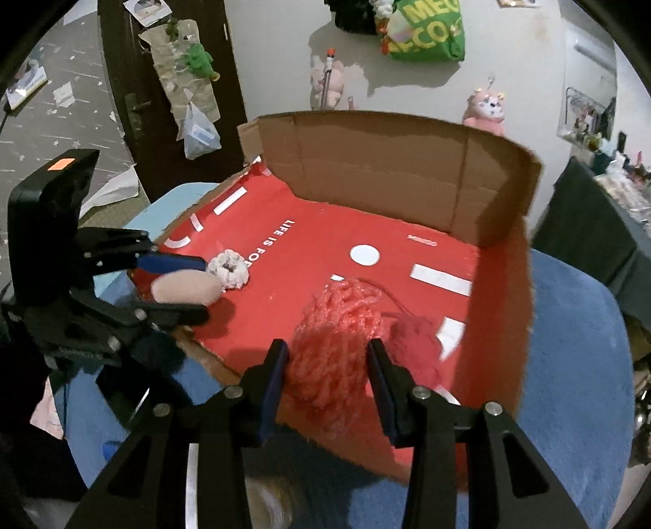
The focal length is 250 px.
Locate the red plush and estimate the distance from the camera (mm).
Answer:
(338, 326), 115 mm

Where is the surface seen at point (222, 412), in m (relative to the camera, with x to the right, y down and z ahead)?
(-0.032, 0.040, 0.064)

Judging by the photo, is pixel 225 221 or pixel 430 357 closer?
pixel 430 357

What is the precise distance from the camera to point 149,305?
127mm

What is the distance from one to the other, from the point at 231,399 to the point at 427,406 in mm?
63

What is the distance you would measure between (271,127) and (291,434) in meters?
0.356

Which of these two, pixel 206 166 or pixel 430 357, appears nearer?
pixel 430 357

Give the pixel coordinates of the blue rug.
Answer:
(578,366)

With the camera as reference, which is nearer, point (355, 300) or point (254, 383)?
point (254, 383)

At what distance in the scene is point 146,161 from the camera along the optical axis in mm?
890

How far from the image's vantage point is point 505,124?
0.666 meters

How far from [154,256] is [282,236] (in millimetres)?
170

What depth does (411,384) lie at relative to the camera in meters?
0.083

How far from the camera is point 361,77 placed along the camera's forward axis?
85.3 cm

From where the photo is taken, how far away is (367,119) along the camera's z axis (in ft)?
0.741

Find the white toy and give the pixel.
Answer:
(228, 269)

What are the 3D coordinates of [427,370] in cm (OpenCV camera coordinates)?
(6.8, 5.9, 15.0)

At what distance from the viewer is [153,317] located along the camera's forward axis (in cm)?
12.3

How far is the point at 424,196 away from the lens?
259mm

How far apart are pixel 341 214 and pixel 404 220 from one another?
0.083 metres
